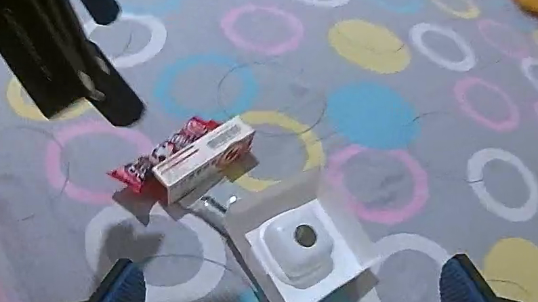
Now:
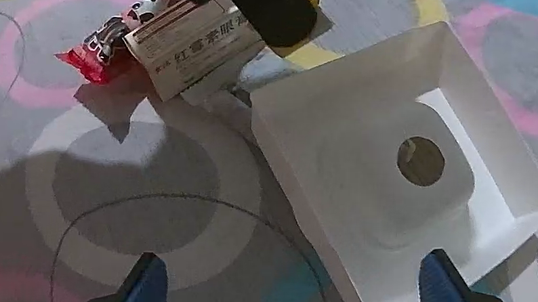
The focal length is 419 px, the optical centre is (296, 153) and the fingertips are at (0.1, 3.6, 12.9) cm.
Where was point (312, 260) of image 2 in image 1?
[254, 287]
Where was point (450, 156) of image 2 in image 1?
[320, 233]
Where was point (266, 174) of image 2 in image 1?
[229, 245]
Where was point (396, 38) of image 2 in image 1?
[293, 177]
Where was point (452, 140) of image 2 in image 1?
[321, 225]
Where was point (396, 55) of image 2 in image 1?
[293, 184]
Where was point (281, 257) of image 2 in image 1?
[238, 287]
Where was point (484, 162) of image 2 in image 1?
[342, 236]
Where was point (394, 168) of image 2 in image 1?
[293, 239]
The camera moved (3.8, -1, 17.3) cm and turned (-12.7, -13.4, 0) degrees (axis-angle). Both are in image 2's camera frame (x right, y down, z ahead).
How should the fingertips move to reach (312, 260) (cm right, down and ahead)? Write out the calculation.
Match in image 1: (254, 287)
Lens distortion: too large to triangulate
Depth by eye ≈ 17.0 cm
Right of the camera ≈ 0.7 cm
Down from the camera ≈ 4.5 cm
From the fingertips = (right, down, depth) − fingertips = (0.7, 4.5, 17.0) − (0.1, 3.6, 12.9) = (0.6, 0.9, 4.1) cm
Would the fingertips close on that exact spot? no
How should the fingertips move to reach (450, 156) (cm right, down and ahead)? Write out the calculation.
Match in image 1: (320, 233)
Lens distortion: too large to triangulate
Depth by eye ≈ 15.5 cm
Right of the camera ≈ 6.0 cm
Down from the camera ≈ 0.1 cm
From the fingertips = (right, down, depth) − fingertips = (6.0, 0.1, 15.5) − (0.1, 3.6, 12.9) = (5.9, -3.5, 2.6) cm
Would the fingertips close on that exact spot? no
